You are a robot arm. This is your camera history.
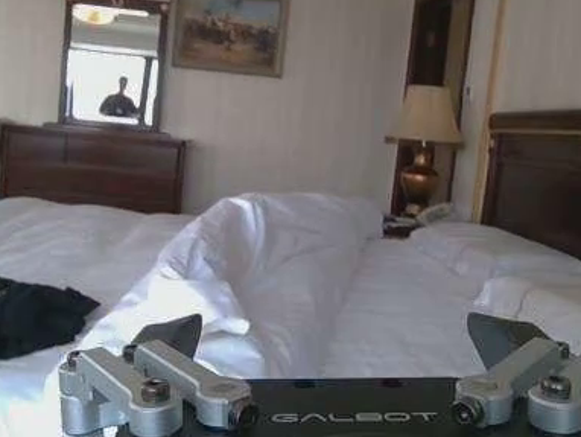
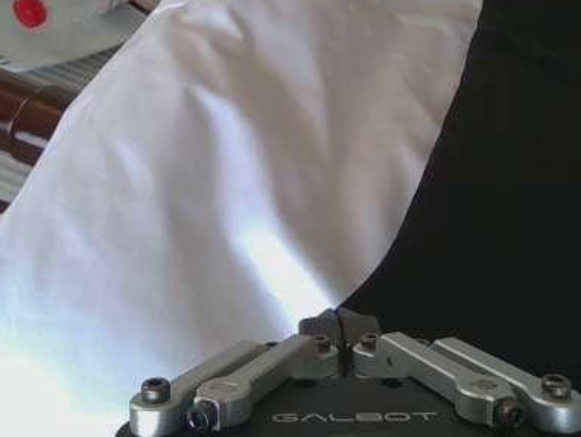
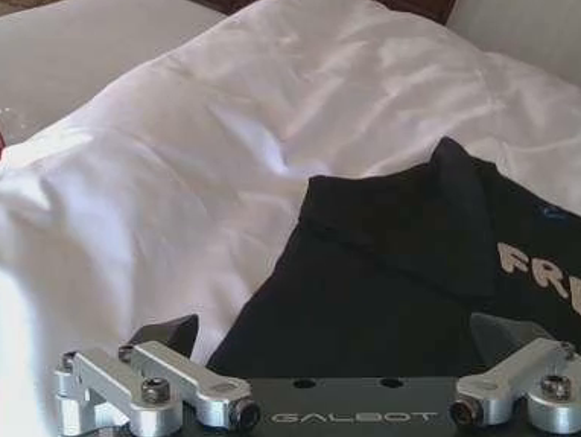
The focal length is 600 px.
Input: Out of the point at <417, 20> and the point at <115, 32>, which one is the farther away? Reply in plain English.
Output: In terms of distance to the camera, between the point at <417, 20> and the point at <115, 32> the larger belongs to the point at <417, 20>.
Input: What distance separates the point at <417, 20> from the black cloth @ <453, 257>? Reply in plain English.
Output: As the crow flies, the point at <417, 20> to the black cloth @ <453, 257> is 1.21 meters.
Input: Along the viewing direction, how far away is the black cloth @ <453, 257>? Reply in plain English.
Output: The black cloth @ <453, 257> has a depth from the camera of 0.52 meters.
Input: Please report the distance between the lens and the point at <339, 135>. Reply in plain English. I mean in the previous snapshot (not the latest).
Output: Looking through the camera, the point at <339, 135> is about 0.38 meters away.
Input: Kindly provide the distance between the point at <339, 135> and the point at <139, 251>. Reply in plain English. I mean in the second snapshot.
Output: Taking depth into account, the point at <339, 135> and the point at <139, 251> are 0.16 meters apart.
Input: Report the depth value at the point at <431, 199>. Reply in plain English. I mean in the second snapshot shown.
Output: The estimated depth of the point at <431, 199> from the camera is 0.36 meters.
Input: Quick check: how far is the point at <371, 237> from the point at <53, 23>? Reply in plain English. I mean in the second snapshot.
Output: The point at <53, 23> lies at a distance from the point at <371, 237> of about 0.47 meters.
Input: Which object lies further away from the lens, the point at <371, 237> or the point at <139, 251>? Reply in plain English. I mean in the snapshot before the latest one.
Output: Comparing how far the point at <371, 237> and the point at <139, 251> are from the camera, the farther is the point at <371, 237>.
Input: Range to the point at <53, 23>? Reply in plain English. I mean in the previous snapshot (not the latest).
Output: The distance between the lens and the point at <53, 23> is 0.63 meters.
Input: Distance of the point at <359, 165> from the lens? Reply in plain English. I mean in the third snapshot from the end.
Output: The point at <359, 165> has a depth from the camera of 4.55 meters.
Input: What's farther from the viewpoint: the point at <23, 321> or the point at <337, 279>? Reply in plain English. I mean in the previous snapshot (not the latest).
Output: Comparing the point at <337, 279> and the point at <23, 321>, the more distant object is the point at <337, 279>.
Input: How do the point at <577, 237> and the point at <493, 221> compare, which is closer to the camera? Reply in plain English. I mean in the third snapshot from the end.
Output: Comparing the point at <577, 237> with the point at <493, 221>, the nearer to the camera is the point at <577, 237>.
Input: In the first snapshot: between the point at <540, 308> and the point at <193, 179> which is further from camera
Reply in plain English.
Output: Of the point at <540, 308> and the point at <193, 179>, the more remote from the camera is the point at <193, 179>.
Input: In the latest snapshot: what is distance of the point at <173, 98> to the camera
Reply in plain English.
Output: Relative to the camera, the point at <173, 98> sits at a depth of 0.55 meters.
